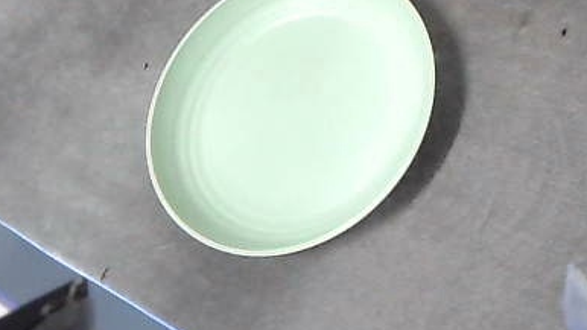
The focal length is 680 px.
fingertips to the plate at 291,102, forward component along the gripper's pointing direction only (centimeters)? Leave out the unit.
31.5

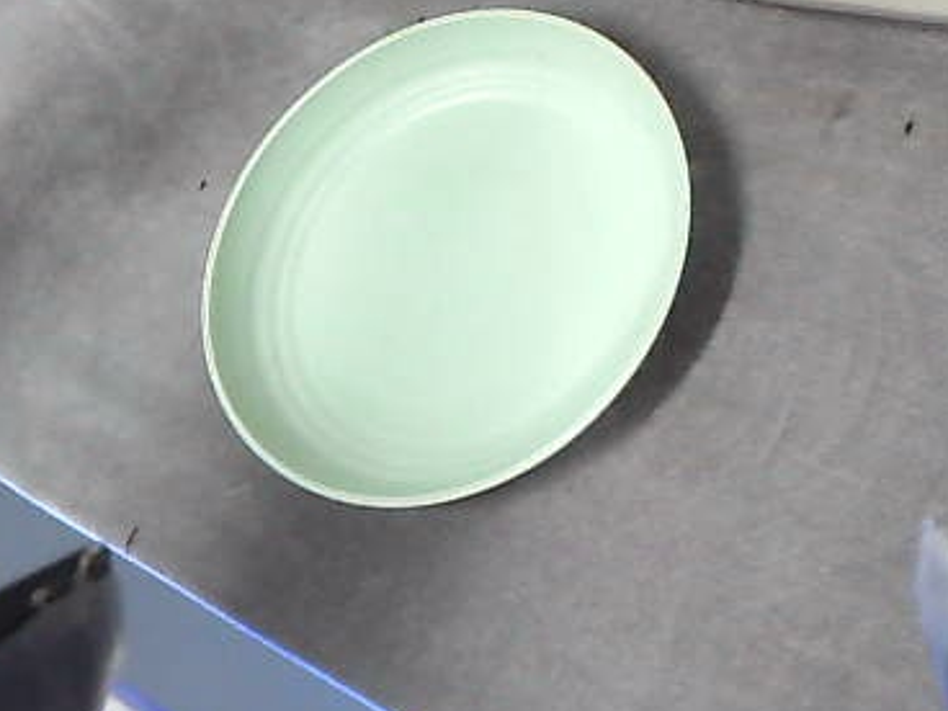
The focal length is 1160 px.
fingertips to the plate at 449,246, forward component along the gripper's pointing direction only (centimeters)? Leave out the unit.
31.6

